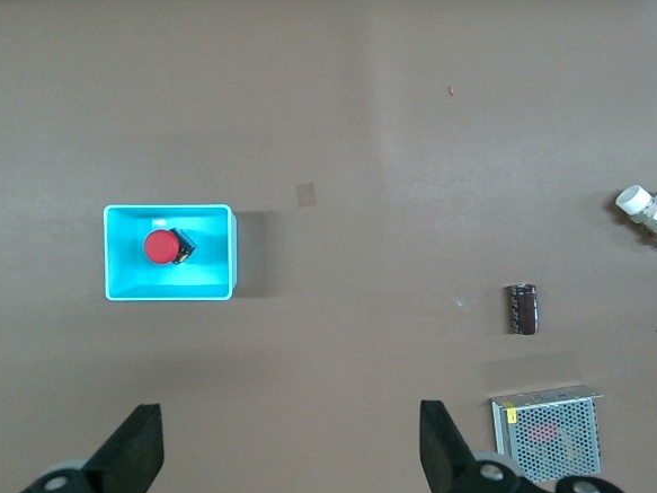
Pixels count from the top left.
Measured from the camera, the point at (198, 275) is 56 cm away.
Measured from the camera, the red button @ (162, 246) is 48 cm away.
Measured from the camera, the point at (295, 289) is 56 cm away.
